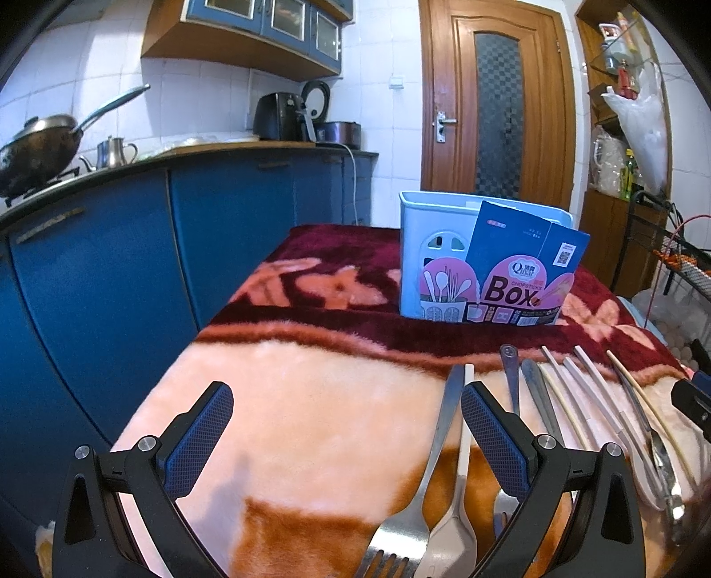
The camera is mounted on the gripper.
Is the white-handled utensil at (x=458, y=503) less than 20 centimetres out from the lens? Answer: yes
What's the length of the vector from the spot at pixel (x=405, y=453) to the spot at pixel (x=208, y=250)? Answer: about 64.7 centimetres
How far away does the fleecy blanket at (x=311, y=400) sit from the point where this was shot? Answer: about 16.6 centimetres
